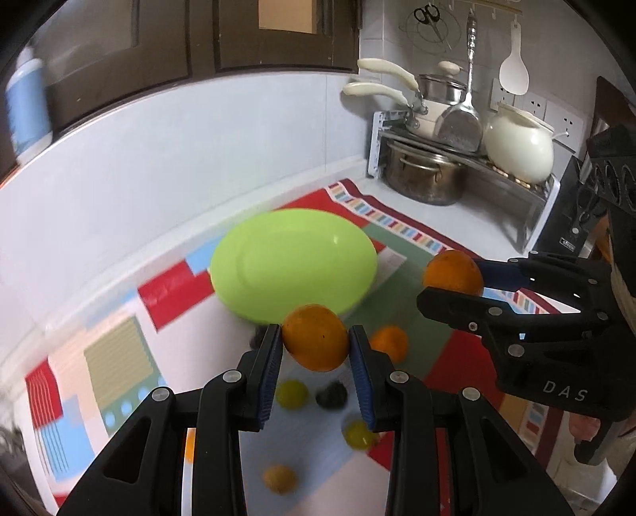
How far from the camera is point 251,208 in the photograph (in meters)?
0.36

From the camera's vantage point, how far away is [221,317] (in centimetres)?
26.5

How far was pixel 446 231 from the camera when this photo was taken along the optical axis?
0.39 m

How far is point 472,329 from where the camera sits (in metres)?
0.10

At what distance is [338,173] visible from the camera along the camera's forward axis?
0.47 metres

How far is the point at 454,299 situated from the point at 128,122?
33.8cm

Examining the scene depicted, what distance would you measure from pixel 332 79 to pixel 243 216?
29.3 cm

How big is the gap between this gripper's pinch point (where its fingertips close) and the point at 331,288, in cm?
15.9

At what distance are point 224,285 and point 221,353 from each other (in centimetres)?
8.2

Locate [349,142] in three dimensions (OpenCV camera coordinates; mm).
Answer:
(72, -268, 462)

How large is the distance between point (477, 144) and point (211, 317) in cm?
53.0

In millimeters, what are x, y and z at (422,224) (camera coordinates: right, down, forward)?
(193, -81, 403)

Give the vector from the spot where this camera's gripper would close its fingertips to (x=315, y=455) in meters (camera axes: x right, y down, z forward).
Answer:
(0.001, 0.122, 0.031)

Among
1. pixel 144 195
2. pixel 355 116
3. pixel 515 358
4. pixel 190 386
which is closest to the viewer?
pixel 515 358

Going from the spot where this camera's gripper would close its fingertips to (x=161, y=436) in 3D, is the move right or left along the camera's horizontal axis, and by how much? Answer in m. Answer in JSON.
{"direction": "left", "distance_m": 0.041}

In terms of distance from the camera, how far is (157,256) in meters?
0.28

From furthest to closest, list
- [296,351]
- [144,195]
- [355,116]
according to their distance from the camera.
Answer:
[355,116] → [144,195] → [296,351]

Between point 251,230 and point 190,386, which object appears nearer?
point 190,386

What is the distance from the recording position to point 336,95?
36.7 centimetres

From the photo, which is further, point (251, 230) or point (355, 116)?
point (355, 116)

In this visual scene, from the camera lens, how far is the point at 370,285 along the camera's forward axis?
0.28 metres

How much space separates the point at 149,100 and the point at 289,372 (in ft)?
1.10

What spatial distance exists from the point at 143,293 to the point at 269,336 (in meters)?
0.27

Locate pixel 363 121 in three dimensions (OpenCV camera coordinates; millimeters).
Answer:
(104, -321, 453)

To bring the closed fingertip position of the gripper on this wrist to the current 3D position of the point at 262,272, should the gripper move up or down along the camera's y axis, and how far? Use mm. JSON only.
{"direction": "up", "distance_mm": 31}

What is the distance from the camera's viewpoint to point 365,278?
11.27 inches

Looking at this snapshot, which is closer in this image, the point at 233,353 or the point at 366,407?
the point at 366,407
